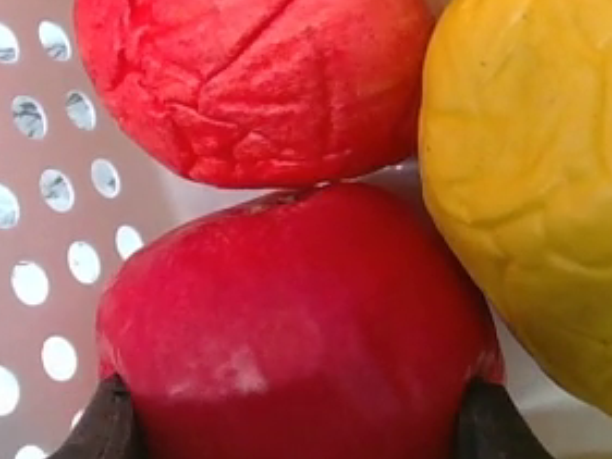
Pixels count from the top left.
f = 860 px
How much distance separates the camera from the surface at (517, 242)?

About 10.9 centimetres.

Can you tell if the surface at (42, 114) is closer to the camera than the smooth red fruit near (282, 331)?

No

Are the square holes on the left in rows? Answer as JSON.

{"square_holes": false, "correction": "The holes on the left are round, not square, and they are in rows."}

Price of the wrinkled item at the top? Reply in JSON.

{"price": null, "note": "can't tell from the photo"}

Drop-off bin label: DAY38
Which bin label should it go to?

DAY38

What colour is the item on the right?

The item on the right is yellow.

How far is the smooth red fruit near (282, 331) located from the surface at (517, 172)?

Approximately 3.9 centimetres.

Work out how far the surface at (401, 216) is from the camera's viewpoint.

Looks like 13.3 centimetres.

